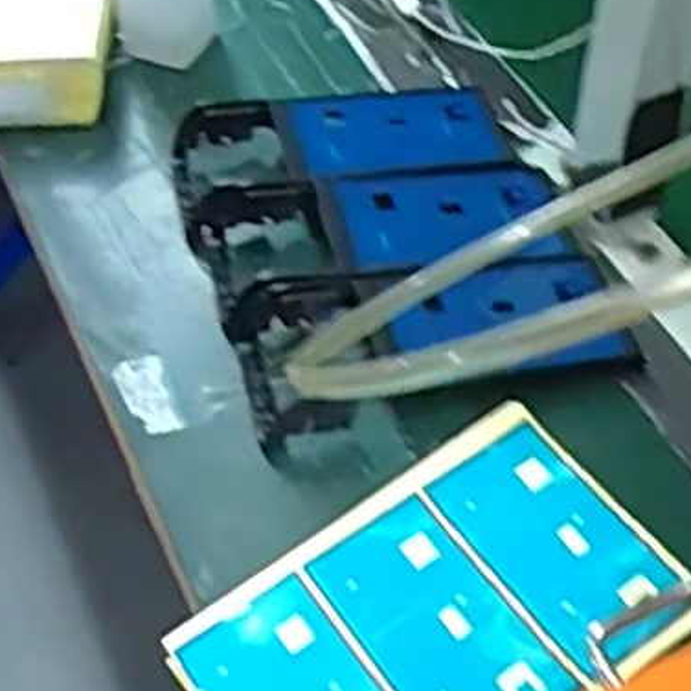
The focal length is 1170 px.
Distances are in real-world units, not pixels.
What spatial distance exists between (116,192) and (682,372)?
1.214 ft

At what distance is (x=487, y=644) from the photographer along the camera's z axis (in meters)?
0.561

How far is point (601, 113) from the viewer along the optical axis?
2.152 feet

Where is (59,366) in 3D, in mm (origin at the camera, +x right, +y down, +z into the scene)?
(-410, 30, 1659)

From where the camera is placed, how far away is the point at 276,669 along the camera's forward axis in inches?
21.84

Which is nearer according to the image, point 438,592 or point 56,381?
point 438,592

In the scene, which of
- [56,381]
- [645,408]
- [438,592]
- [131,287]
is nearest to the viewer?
[438,592]

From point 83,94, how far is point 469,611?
0.432m

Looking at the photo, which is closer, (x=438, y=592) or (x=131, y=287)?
(x=438, y=592)

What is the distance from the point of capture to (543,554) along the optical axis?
0.588 metres

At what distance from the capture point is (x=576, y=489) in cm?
61.0

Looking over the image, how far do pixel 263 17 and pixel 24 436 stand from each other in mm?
1008

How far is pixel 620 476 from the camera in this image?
2.047 feet

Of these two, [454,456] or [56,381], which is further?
[56,381]

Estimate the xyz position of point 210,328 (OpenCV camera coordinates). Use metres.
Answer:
(-0.079, -0.010, 0.683)

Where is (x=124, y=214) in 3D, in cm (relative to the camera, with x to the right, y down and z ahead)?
(-14.2, -8.4, 74.3)

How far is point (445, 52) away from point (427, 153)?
5.16 inches

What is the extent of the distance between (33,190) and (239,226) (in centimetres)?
16.0

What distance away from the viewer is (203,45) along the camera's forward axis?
2.803 ft

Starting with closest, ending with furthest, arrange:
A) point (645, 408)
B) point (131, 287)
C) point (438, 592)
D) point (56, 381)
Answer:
point (438, 592) < point (645, 408) < point (131, 287) < point (56, 381)

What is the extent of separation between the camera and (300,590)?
57.7 cm

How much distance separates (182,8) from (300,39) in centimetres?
9.6

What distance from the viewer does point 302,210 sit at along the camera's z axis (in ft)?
2.388
